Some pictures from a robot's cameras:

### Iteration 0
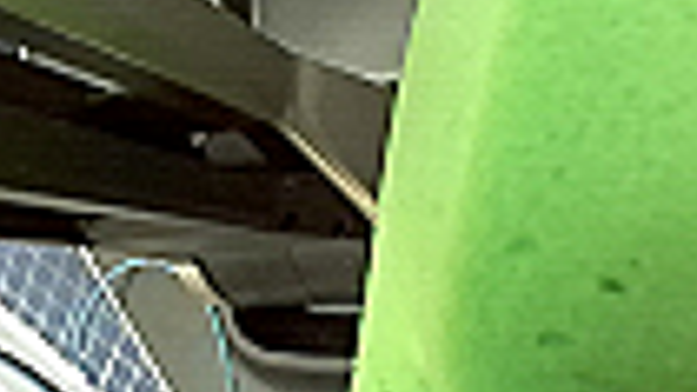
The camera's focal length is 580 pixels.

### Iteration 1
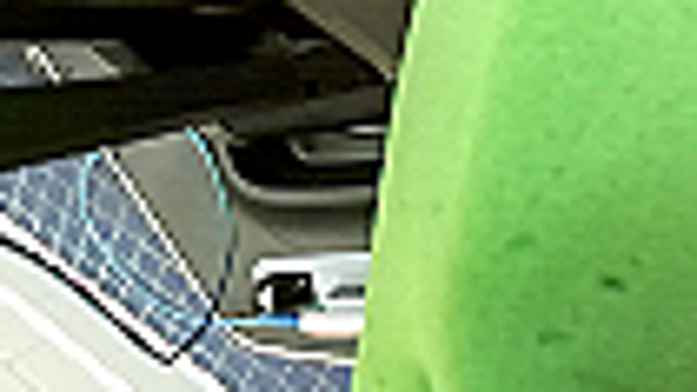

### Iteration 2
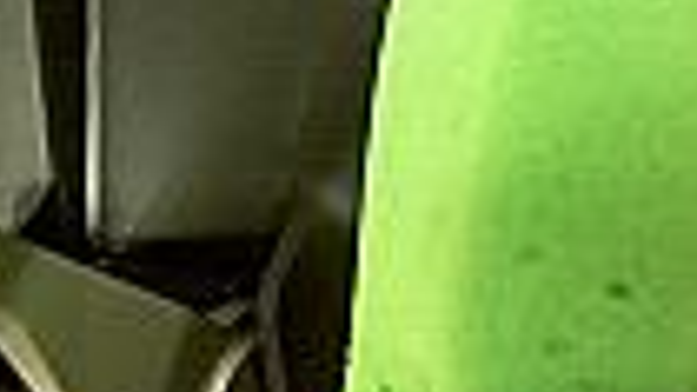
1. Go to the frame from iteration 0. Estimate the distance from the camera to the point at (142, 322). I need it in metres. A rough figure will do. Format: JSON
{"estimate_m": 0.50}
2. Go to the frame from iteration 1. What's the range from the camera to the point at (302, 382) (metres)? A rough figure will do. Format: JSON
{"estimate_m": 0.95}
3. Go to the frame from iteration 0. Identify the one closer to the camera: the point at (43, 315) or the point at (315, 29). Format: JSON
{"estimate": "point at (315, 29)"}
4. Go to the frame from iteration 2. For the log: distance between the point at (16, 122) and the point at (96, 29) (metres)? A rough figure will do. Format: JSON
{"estimate_m": 0.08}
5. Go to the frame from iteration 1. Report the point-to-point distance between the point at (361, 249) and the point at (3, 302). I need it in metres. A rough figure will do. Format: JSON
{"estimate_m": 0.81}
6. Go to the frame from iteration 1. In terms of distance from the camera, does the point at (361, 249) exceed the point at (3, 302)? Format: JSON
{"estimate": false}
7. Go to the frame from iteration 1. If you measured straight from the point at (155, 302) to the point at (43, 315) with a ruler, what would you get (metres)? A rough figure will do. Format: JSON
{"estimate_m": 0.17}
